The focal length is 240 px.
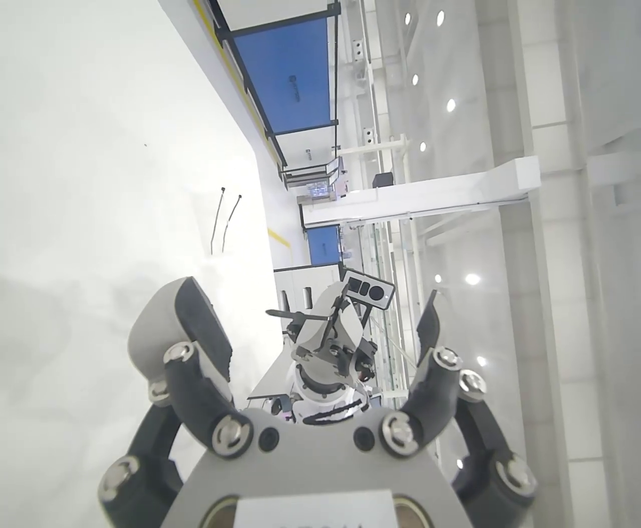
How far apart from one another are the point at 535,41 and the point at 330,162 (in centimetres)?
267.1

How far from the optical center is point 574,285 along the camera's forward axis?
2455 millimetres

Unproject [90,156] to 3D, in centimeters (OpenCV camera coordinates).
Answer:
(-18.3, -9.9, 17.8)

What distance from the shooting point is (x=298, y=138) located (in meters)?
2.968

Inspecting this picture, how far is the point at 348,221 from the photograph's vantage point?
14.233ft

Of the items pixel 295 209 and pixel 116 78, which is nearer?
pixel 116 78

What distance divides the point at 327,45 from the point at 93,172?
2.475 m

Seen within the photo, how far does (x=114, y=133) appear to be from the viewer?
20.2cm

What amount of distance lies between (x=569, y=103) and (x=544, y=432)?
414.1 centimetres

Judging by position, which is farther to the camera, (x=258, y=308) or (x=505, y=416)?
(x=505, y=416)

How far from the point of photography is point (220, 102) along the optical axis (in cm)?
43.2

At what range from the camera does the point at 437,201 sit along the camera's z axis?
3.506 m

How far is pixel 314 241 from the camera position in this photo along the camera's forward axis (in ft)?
16.044

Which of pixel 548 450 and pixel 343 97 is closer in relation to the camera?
pixel 548 450

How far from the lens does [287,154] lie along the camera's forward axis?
3.274 meters

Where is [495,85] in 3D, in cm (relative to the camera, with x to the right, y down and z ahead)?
(241.3, -263.4, 297.9)

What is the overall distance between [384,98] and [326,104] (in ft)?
10.970

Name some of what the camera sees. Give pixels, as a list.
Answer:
- zip tie [230, 219]
